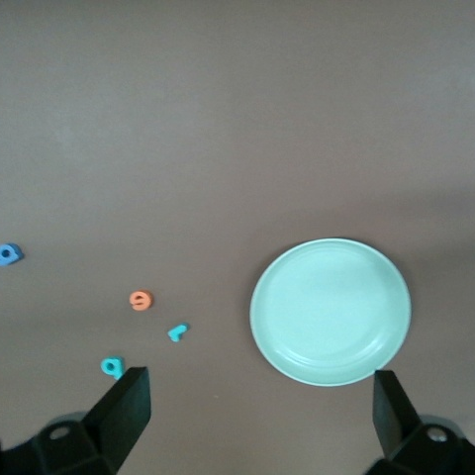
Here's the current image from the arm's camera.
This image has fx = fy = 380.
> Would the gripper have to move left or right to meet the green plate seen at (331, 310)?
right
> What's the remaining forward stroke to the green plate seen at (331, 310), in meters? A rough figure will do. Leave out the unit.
0.33
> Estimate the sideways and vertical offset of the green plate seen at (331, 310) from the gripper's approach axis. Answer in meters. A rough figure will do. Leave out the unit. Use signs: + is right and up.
[0.07, -0.07]
